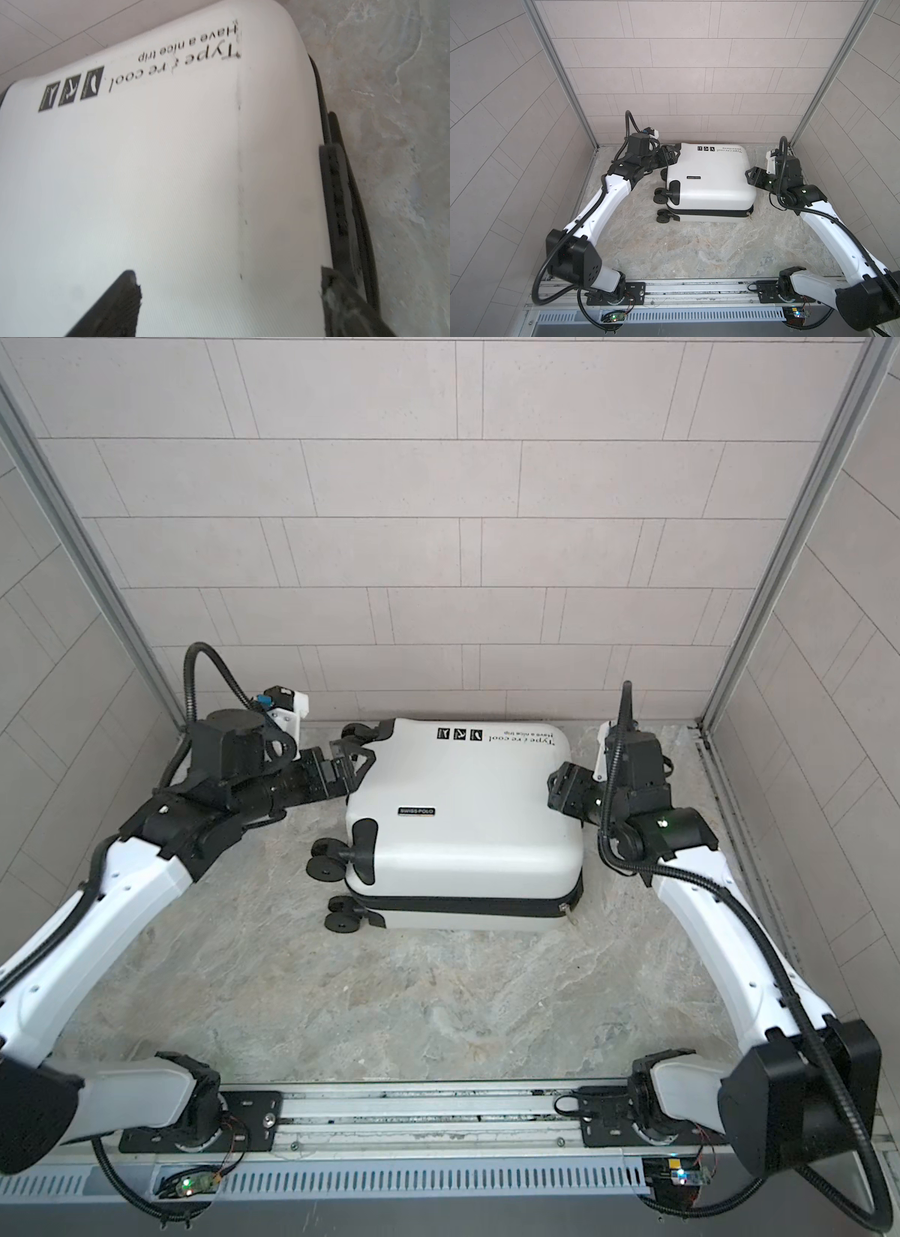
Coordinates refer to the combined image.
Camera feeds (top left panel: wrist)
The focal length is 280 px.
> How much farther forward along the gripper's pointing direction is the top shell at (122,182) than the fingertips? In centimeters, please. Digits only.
8.5
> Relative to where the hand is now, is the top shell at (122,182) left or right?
left
